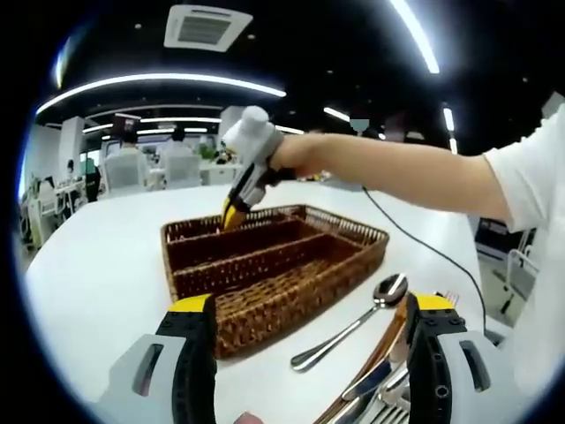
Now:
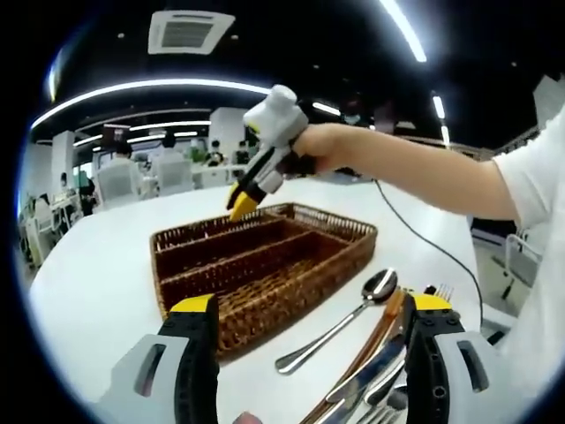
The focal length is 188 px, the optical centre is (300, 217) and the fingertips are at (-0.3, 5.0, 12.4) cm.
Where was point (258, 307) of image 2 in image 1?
[278, 304]
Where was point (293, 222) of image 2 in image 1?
[306, 223]
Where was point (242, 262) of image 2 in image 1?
[258, 259]
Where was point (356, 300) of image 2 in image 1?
[368, 302]
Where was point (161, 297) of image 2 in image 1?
[175, 288]
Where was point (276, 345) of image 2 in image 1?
[292, 343]
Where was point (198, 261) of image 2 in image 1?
[209, 256]
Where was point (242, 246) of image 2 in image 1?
[256, 244]
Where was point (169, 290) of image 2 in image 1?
[181, 282]
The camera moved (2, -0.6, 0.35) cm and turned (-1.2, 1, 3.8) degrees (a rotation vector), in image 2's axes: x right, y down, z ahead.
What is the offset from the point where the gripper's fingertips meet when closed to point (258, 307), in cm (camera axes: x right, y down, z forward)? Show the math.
In image 1: (278, 304)
Lens distortion: too large to triangulate
Depth by eye ≈ 15.0 cm
Right of the camera ≈ -3.8 cm
Down from the camera ≈ 8.0 cm
Offset = (right, down, depth) - fingertips = (-3.8, 8.0, 15.0) - (-0.3, 5.0, 12.4) = (-3.5, 3.0, 2.6) cm
Between the fingers? no
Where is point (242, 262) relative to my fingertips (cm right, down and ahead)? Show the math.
In image 1: (258, 259)
Lens distortion: too large to triangulate
Depth by eye ≈ 23.1 cm
Right of the camera ≈ -7.6 cm
Down from the camera ≈ 5.8 cm
Offset = (right, down, depth) - fingertips = (-7.6, 5.8, 23.1) - (-0.3, 5.0, 12.4) = (-7.3, 0.8, 10.7) cm
Between the fingers? no
